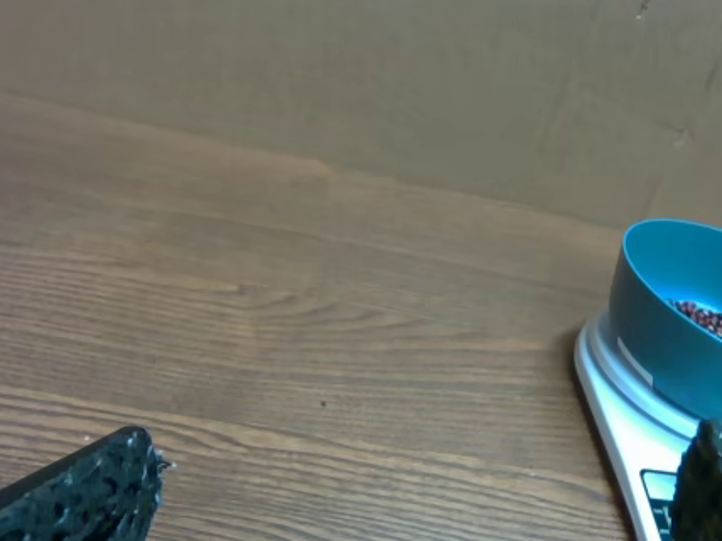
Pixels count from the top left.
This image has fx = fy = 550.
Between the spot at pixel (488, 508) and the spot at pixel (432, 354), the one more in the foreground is the spot at pixel (488, 508).
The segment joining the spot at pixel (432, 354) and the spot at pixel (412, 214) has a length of 20.6 centimeters.
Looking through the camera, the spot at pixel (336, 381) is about 33.8 centimeters away.
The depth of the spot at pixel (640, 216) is 61.0 centimeters.
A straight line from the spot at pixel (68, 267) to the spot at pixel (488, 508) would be 30.8 centimeters long.
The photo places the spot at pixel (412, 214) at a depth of 54.4 centimeters.
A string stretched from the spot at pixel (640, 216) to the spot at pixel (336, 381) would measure 45.7 centimeters.
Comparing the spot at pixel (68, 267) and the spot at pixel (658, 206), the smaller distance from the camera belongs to the spot at pixel (68, 267).
